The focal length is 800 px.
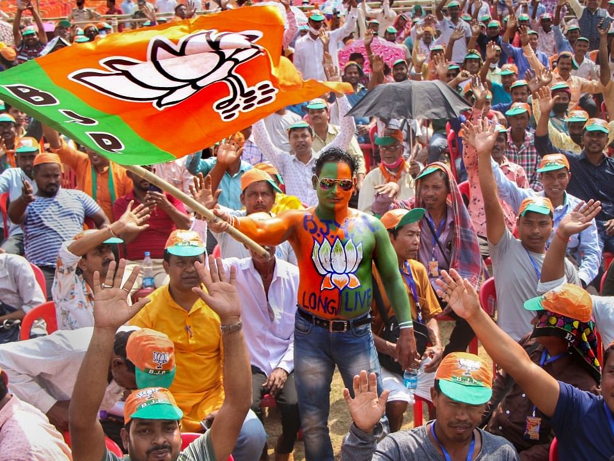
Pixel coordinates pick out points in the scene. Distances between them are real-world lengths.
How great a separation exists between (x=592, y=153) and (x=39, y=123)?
22.1 ft

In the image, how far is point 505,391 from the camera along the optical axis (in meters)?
4.25

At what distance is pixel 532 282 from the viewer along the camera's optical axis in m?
5.47

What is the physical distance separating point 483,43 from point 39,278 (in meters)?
11.4

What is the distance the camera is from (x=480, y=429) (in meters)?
3.71

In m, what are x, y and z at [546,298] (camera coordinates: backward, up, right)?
(-4.31, -0.37, 1.30)

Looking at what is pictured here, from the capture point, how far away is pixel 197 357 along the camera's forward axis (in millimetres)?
5007

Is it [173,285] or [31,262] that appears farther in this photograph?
[31,262]

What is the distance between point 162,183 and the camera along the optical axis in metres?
4.13

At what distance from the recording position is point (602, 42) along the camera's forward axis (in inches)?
474

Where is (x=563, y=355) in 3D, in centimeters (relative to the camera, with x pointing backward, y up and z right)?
(-423, -66, 136)

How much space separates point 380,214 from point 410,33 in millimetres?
11044

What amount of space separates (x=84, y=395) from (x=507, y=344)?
1.84m

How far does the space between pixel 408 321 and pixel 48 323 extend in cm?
274

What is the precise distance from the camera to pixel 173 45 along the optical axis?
14.6ft

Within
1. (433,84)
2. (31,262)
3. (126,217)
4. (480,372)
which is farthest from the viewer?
(433,84)

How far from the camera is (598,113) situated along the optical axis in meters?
12.8

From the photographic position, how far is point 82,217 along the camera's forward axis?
7.21 m

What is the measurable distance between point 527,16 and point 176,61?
41.4 feet

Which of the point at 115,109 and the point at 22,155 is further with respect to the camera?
the point at 22,155

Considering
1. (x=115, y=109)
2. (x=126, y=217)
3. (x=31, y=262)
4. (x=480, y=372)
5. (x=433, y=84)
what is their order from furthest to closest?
(x=433, y=84) > (x=31, y=262) > (x=126, y=217) > (x=115, y=109) > (x=480, y=372)

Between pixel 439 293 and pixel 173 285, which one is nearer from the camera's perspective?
pixel 439 293

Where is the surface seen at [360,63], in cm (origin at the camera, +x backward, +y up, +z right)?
(-1379, 290, 93)
